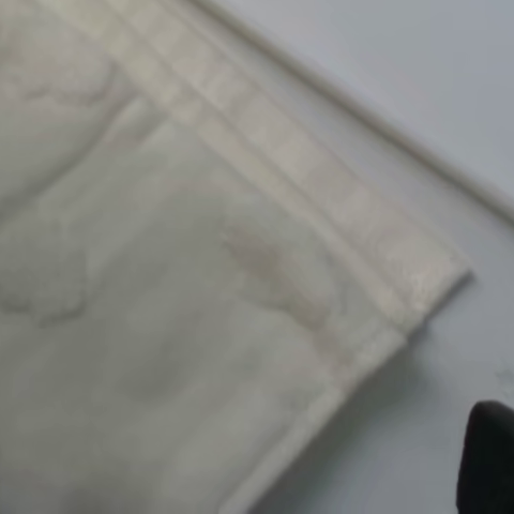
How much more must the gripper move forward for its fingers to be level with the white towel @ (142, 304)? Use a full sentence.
The fingertips would draw even with the white towel @ (142, 304) after a forward move of 0.065 metres.

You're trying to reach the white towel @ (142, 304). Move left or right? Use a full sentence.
The white towel @ (142, 304) is positioned to the gripper's left.

